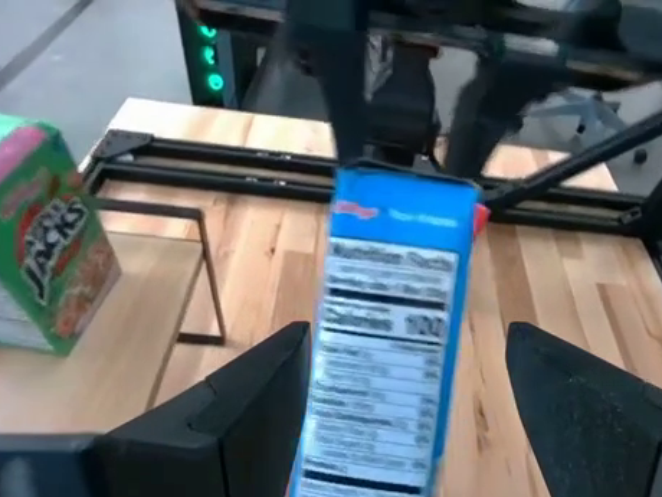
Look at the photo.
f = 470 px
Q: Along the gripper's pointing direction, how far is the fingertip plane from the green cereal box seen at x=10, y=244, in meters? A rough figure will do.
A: 0.12
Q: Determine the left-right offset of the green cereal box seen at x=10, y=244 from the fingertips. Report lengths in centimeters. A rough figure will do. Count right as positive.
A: -19
